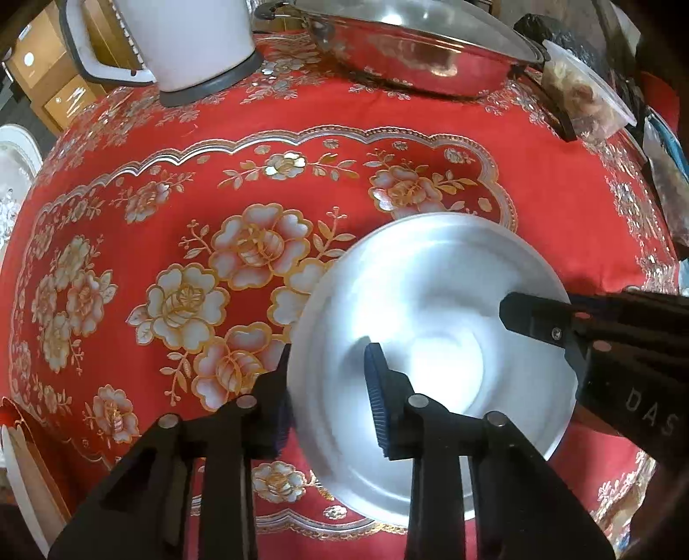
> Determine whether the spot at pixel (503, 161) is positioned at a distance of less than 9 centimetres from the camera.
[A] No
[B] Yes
[A]
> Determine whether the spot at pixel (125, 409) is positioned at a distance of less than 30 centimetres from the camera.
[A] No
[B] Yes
[B]
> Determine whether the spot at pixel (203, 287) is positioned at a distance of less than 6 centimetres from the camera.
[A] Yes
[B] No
[B]
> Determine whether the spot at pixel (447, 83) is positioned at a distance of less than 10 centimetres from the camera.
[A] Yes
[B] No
[B]
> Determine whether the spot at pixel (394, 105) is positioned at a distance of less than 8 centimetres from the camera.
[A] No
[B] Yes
[A]
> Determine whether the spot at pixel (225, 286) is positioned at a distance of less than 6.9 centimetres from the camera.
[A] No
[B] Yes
[A]
